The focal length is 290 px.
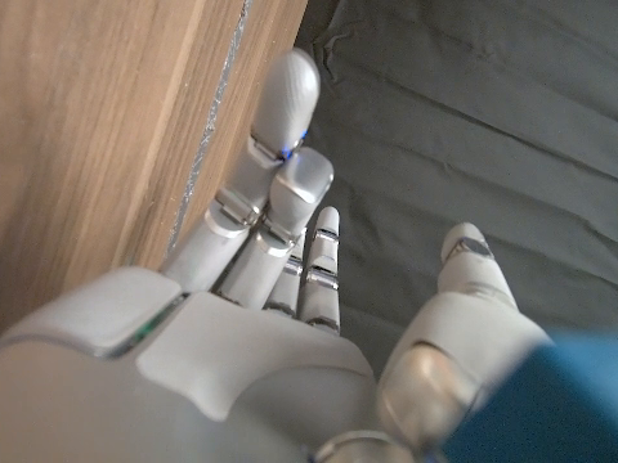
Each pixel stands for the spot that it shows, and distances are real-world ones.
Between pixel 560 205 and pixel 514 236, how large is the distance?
0.096 metres

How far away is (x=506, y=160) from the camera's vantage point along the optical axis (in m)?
0.525

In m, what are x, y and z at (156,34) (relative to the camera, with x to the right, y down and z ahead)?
(-0.084, -0.101, 0.161)

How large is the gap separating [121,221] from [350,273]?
0.406 metres

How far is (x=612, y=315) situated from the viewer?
541 mm

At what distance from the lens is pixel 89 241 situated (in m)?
0.162

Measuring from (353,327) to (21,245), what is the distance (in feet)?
1.608

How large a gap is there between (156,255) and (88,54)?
0.164 metres

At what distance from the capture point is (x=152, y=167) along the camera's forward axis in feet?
0.661

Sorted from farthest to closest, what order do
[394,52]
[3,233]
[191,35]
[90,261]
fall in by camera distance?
[394,52] → [191,35] → [90,261] → [3,233]

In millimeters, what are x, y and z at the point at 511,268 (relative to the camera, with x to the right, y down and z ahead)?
(373, 63, 533)

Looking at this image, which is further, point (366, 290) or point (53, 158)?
point (366, 290)

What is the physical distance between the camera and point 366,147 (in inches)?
20.62

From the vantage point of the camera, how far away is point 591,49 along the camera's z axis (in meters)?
0.512

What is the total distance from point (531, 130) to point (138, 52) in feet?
2.013

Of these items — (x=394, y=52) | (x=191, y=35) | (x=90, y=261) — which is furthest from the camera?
(x=394, y=52)

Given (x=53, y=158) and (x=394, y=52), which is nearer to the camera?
(x=53, y=158)

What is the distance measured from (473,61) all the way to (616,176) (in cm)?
32.1

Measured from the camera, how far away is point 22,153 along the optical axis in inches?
4.33

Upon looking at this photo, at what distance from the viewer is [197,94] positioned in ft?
0.757

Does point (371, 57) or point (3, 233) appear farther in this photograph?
point (371, 57)

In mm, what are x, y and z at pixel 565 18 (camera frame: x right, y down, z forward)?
(439, -336, 510)

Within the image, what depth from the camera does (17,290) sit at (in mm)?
126
